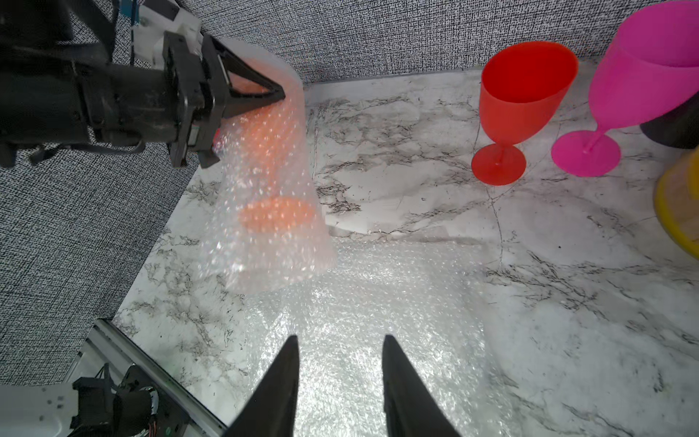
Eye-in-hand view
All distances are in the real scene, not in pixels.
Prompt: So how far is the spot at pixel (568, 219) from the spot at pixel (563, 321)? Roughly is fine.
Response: 13 cm

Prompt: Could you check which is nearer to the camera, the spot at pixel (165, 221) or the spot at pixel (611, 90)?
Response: the spot at pixel (611, 90)

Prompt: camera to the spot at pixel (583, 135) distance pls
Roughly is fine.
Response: 37 cm

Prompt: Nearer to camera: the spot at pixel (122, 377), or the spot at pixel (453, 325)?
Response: the spot at pixel (453, 325)

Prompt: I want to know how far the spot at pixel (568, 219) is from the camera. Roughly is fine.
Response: 34 cm

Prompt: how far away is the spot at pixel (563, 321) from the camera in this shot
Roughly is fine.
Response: 30 cm

